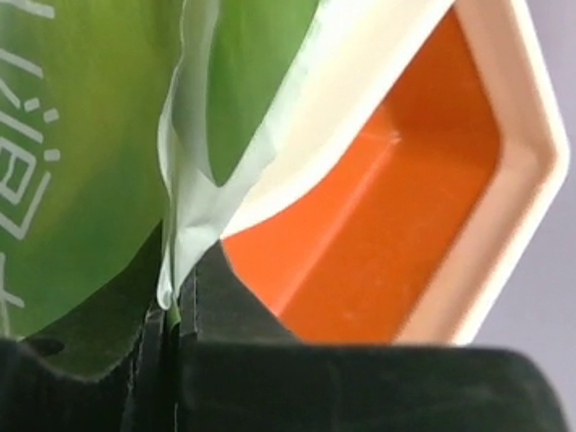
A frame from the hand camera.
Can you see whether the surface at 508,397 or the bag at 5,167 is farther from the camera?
The bag at 5,167.
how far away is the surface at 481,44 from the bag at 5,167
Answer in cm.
41.5 centimeters.
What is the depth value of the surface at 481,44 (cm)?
50.3 centimeters.
